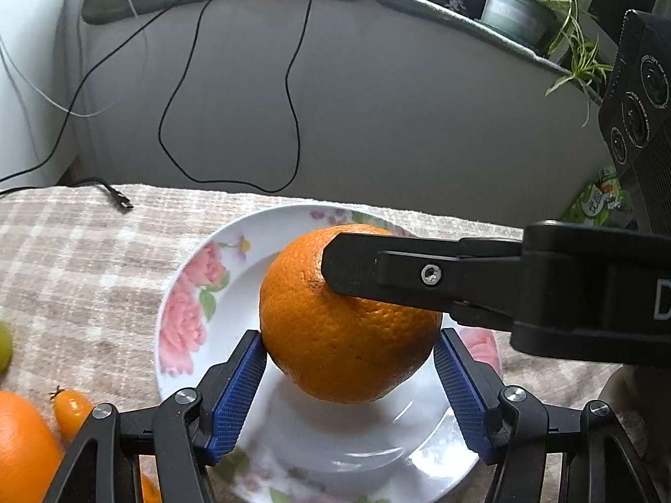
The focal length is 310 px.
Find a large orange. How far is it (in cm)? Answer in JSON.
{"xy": [347, 321], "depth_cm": 9.5}
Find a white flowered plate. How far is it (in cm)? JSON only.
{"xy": [195, 300], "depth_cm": 14.0}
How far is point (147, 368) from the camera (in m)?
0.13
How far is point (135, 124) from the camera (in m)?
0.39
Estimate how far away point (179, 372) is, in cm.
11.2
